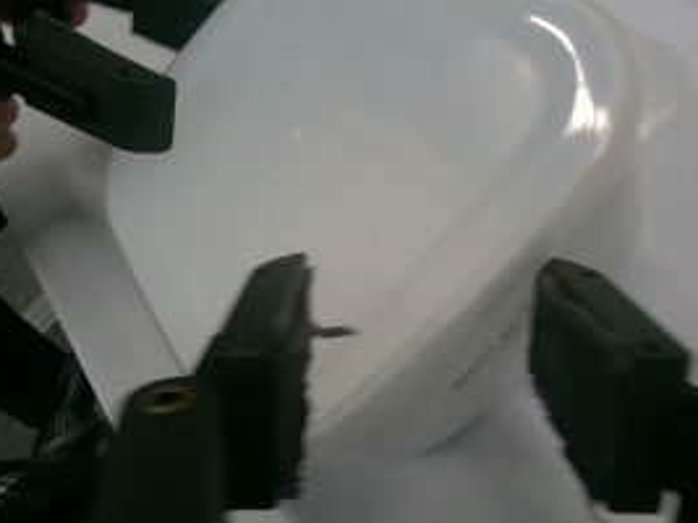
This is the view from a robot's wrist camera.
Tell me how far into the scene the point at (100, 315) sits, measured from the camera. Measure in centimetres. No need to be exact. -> 23 cm
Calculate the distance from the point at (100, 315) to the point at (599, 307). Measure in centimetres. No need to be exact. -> 20 cm
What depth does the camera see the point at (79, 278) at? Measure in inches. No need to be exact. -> 10 in
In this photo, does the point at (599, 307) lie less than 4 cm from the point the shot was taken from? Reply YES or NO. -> NO
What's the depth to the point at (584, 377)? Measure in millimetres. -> 77 mm
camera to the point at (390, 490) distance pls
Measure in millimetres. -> 158 mm
